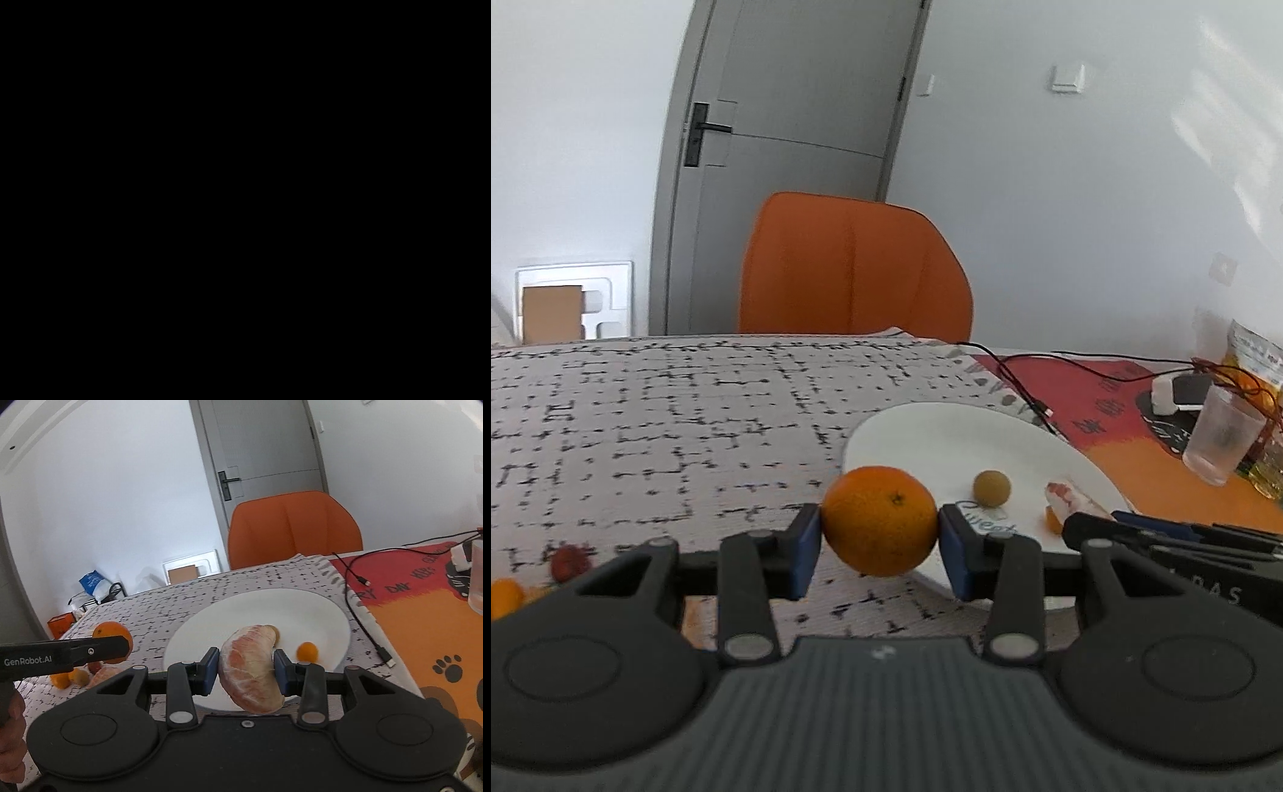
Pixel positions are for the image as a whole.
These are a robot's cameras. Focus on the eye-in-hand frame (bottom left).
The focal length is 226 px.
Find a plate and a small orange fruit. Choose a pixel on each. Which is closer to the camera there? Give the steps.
Plate: pixel (259, 608), depth ≈ 31.6 cm
Small orange fruit: pixel (307, 652), depth ≈ 21.6 cm
Depths: 21.6 < 31.6
Answer: small orange fruit
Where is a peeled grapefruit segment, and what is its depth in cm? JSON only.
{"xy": [251, 671], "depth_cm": 11.1}
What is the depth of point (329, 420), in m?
1.048
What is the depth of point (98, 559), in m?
1.752
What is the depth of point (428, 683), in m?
0.161
